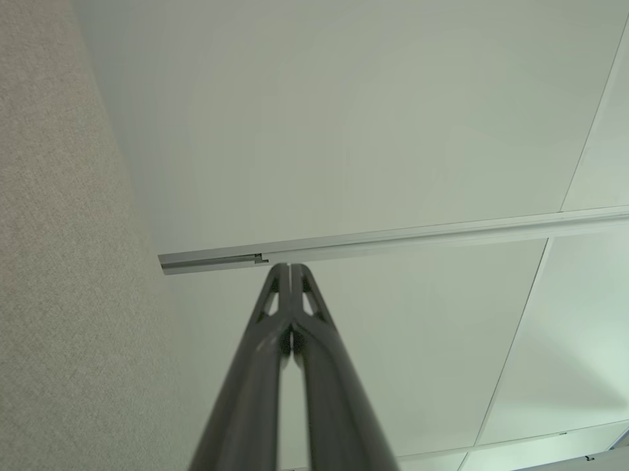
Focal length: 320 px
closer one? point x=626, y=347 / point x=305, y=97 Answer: point x=305, y=97
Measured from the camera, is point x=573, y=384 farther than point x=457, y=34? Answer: yes
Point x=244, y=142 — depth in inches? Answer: 23.4
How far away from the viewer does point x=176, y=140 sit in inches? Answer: 22.6
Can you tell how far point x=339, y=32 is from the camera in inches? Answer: 20.8
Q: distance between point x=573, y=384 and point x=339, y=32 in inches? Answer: 50.7
